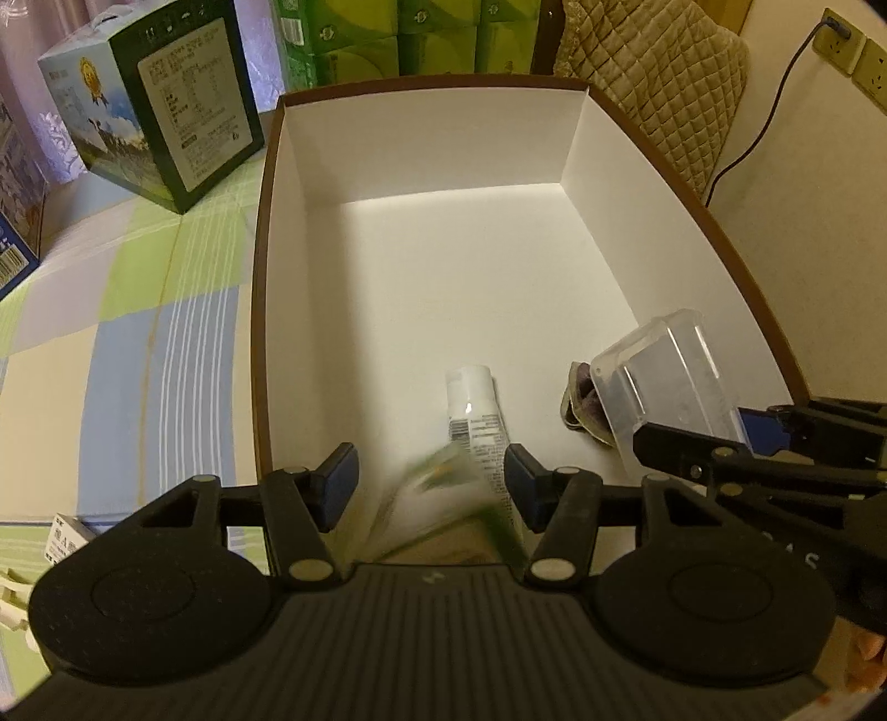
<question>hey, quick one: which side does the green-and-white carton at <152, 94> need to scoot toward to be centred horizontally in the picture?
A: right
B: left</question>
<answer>A</answer>
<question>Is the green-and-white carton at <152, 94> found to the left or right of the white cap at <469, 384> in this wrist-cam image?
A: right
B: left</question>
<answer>B</answer>
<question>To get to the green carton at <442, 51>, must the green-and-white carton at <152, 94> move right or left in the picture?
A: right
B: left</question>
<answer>A</answer>
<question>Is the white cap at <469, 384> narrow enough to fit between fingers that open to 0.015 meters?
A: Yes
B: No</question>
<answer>B</answer>
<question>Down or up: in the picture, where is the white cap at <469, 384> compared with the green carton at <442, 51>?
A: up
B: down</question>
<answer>B</answer>
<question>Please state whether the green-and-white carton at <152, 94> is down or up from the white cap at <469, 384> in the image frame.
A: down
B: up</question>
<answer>B</answer>
